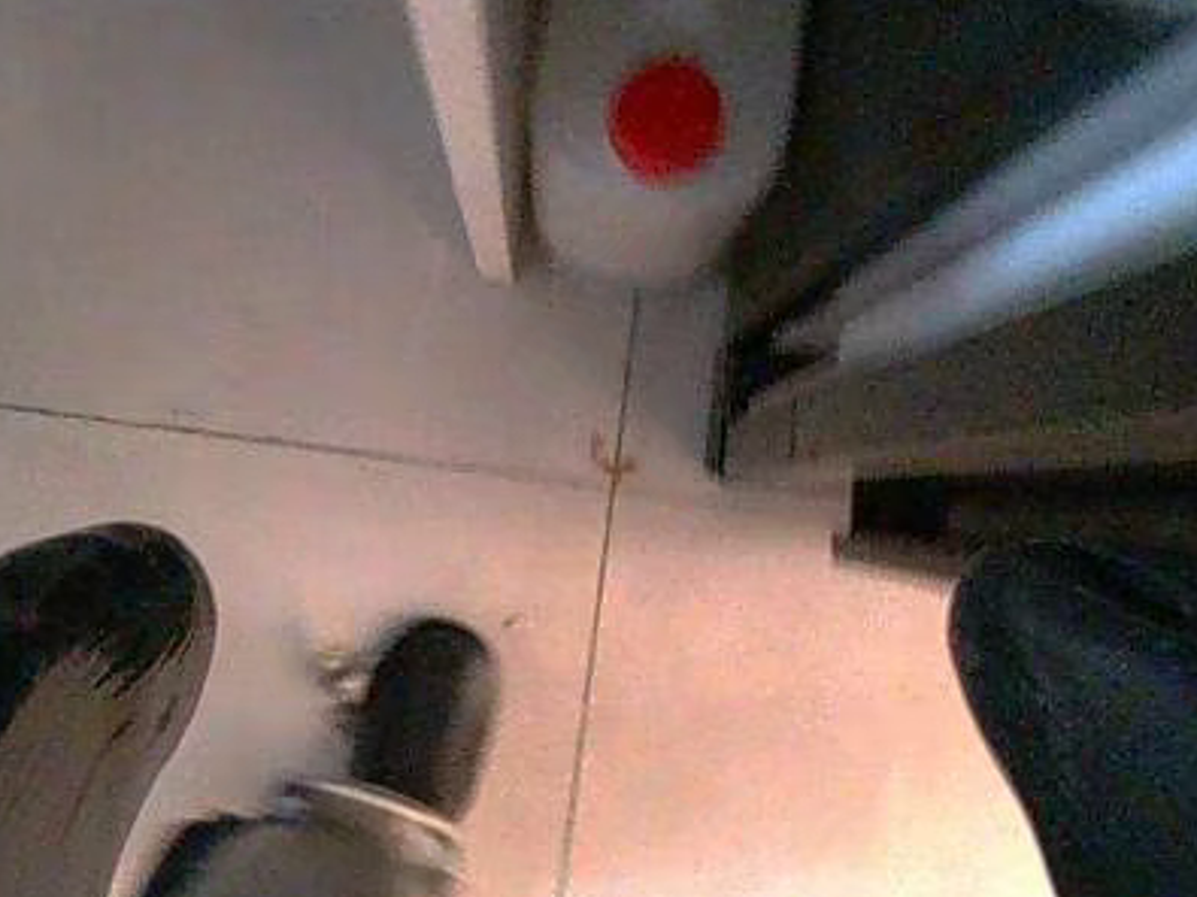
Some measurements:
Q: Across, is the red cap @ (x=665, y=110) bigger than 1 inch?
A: yes
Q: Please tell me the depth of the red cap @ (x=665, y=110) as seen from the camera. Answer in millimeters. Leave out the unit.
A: 465
